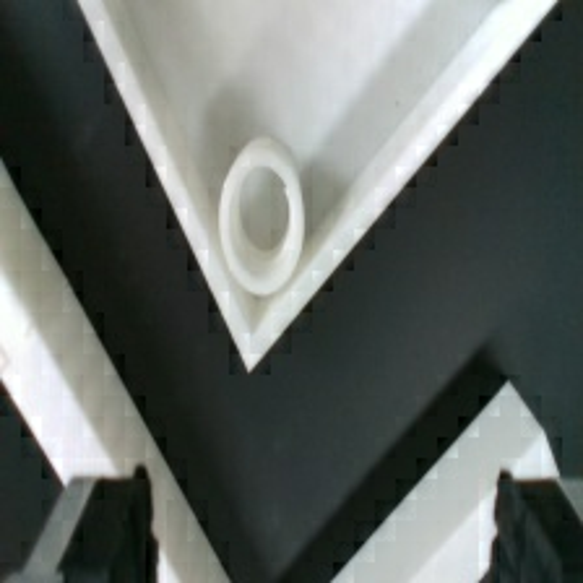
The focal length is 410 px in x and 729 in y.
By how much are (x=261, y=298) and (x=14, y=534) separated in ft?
0.494

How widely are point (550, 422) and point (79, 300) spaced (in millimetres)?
230

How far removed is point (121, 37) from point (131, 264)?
0.195 ft

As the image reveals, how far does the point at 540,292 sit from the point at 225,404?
0.153 m

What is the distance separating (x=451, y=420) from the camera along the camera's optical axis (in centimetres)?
20.5

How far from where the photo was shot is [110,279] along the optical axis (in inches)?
7.32

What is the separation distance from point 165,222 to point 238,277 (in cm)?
4.4

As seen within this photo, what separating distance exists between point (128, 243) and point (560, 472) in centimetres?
22.3

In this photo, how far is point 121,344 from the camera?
19.1 cm

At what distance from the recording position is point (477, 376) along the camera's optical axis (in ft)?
0.662

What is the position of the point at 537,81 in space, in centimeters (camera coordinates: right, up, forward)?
(10.5, 5.0, 18.0)

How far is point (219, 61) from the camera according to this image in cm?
17.1

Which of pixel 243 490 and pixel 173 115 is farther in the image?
pixel 243 490

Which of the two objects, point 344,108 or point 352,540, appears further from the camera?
point 352,540

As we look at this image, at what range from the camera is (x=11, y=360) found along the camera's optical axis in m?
0.163

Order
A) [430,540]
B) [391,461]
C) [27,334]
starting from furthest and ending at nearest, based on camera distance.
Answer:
[391,461] > [430,540] > [27,334]

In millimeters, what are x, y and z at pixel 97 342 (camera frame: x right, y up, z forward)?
(-90, -14, 187)

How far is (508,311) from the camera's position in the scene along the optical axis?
0.645 feet

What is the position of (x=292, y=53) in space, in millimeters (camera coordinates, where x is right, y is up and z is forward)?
(-1, 55, 171)

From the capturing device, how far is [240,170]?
0.505 ft

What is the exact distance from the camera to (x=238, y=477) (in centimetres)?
20.6

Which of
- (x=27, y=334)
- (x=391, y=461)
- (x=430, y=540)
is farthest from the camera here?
(x=391, y=461)

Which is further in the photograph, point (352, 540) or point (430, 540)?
point (352, 540)
